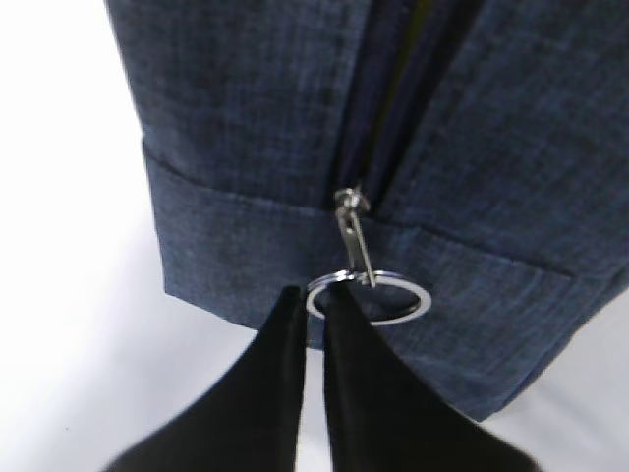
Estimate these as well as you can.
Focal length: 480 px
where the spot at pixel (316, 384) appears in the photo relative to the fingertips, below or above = below
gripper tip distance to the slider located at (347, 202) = 1.7 inches
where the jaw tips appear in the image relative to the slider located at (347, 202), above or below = below
